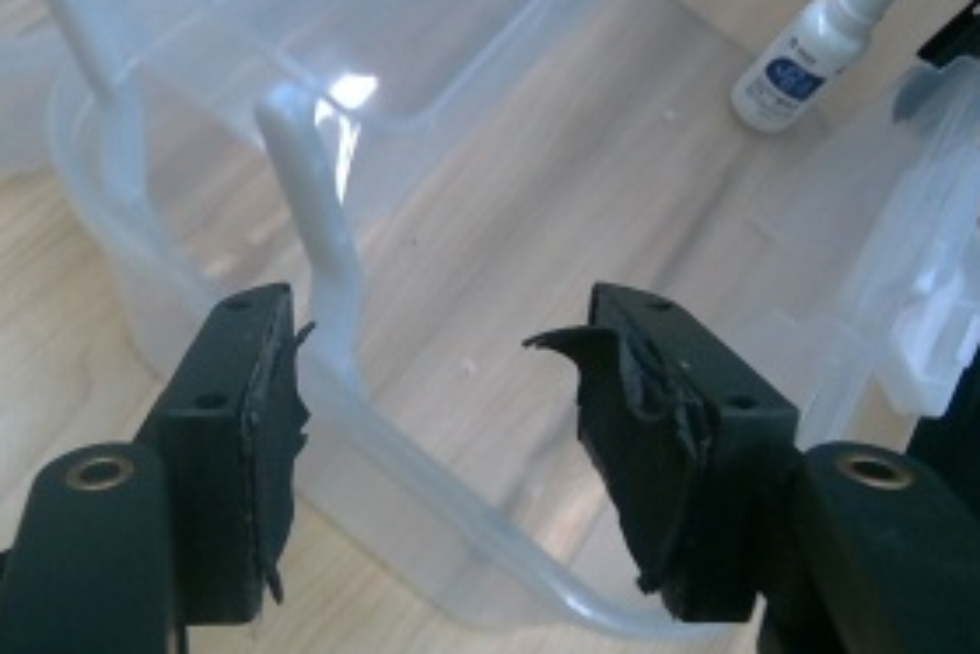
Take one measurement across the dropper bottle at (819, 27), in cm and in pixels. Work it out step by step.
True size ≈ 2.8 cm
Endpoints: (802, 9), (851, 59)
Apparent size = √((851 - 802)² + (59 - 9)²) = 70 px
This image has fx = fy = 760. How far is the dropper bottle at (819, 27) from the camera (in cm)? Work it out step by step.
Distance = focal length · true size / apparent size = 760 · 2.8 / 70 = 30.4 cm
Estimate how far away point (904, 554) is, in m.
0.062
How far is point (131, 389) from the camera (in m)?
0.248
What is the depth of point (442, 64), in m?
0.326
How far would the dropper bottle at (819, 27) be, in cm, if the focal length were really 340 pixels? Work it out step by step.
Distance = focal length · true size / apparent size = 340 · 2.8 / 70 = 13.6 cm
